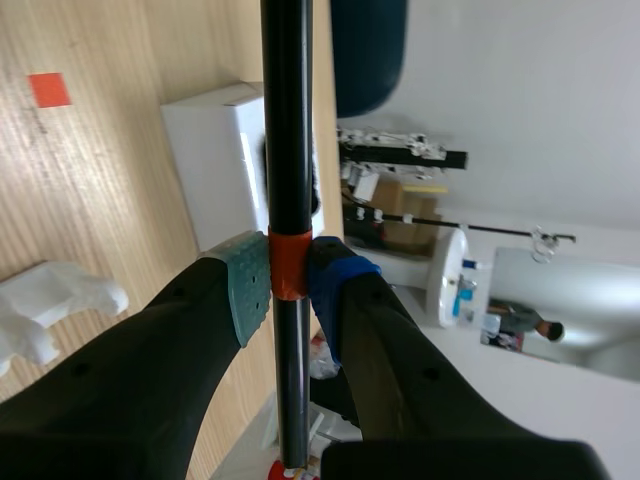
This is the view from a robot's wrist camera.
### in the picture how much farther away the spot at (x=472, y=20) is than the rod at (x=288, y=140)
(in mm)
1264

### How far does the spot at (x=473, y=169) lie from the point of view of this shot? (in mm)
2102

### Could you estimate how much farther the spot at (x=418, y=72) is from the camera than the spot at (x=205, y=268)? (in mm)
1532

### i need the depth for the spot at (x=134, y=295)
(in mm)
319

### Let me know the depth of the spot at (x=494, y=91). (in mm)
1589

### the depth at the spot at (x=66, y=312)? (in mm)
241

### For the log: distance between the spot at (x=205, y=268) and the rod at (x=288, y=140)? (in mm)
37

